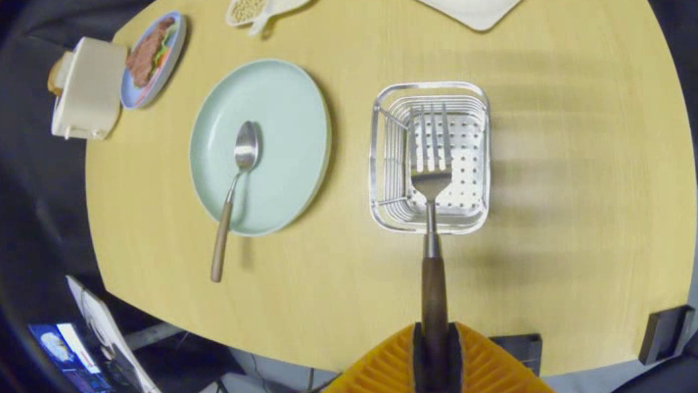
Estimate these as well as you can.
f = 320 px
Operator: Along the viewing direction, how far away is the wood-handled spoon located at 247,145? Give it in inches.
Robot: 13.6 inches
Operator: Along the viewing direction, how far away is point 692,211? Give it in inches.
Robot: 6.2 inches
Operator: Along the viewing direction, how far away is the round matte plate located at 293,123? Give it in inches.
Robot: 12.6 inches
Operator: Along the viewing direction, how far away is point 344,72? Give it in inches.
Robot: 12.1 inches
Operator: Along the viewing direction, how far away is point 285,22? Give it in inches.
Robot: 13.6 inches
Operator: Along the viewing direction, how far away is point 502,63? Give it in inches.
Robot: 9.5 inches
